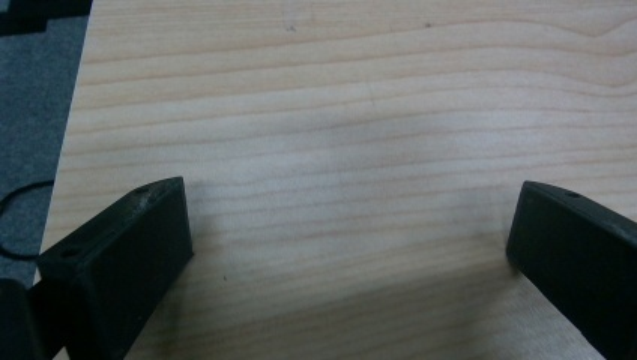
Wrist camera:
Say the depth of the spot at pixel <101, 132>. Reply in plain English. 11.4 centimetres.
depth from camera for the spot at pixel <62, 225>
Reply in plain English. 10.1 centimetres.
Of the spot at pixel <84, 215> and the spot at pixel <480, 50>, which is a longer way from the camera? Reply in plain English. I think the spot at pixel <480, 50>.
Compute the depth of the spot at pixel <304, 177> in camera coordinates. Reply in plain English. Around 10.7 centimetres.
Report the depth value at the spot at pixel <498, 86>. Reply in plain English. I'd say 12.0 centimetres.
